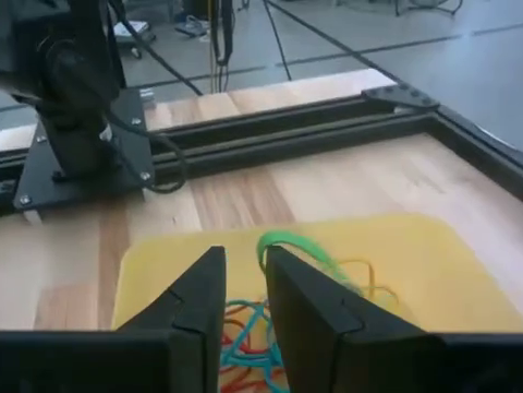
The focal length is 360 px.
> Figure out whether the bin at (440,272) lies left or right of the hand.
Hmm, right.
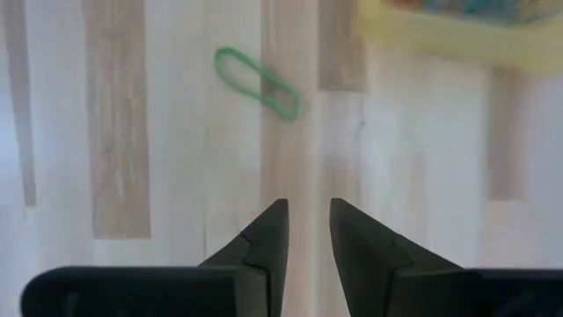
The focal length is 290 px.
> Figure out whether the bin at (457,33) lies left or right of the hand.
Hmm, right.
